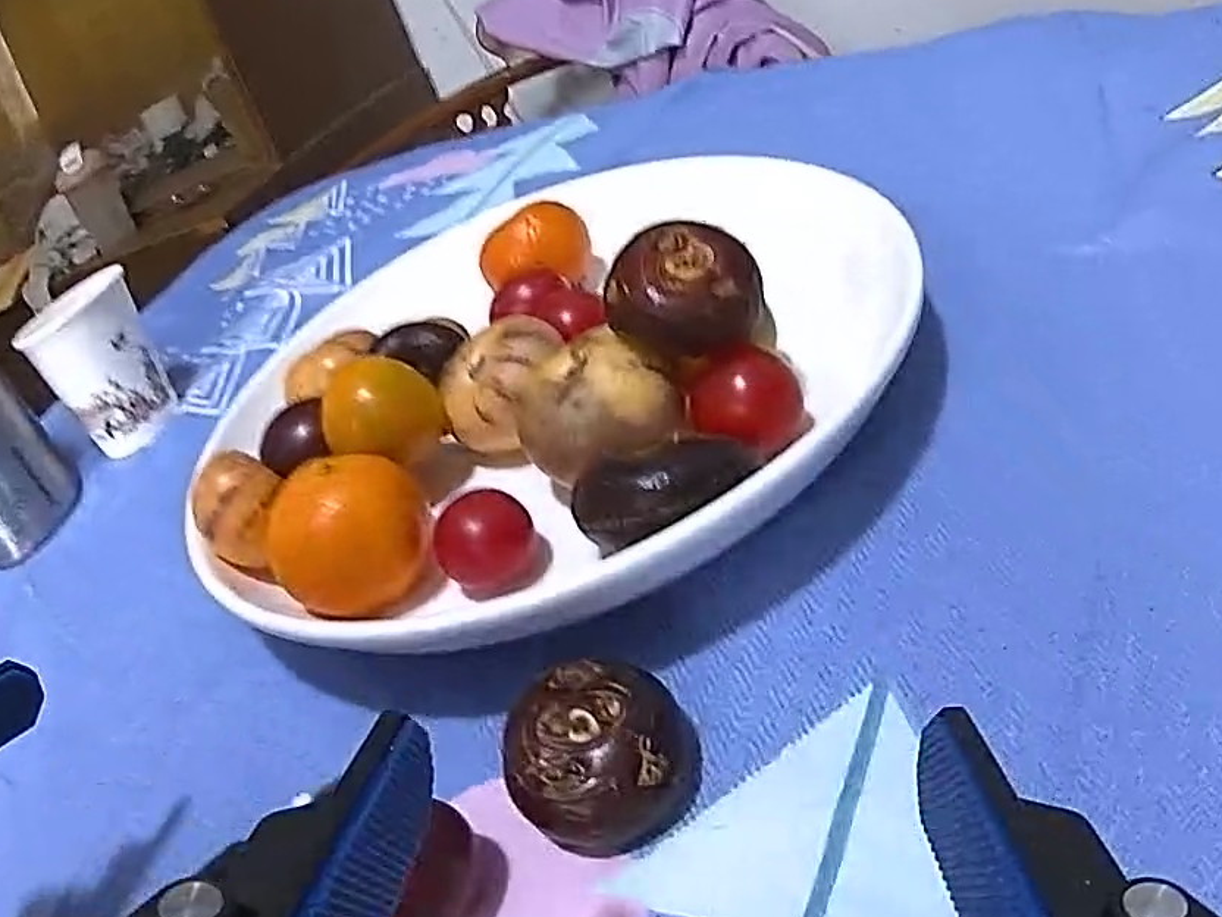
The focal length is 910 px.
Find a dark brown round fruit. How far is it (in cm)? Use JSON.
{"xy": [601, 757], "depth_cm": 17.8}
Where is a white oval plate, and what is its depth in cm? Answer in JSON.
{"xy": [865, 228], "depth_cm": 28.9}
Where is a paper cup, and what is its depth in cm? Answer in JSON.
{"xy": [102, 360], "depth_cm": 38.7}
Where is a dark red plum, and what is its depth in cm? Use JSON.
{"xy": [439, 867], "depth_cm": 17.7}
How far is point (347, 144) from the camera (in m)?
1.230
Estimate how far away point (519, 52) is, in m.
1.101
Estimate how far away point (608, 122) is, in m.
0.525
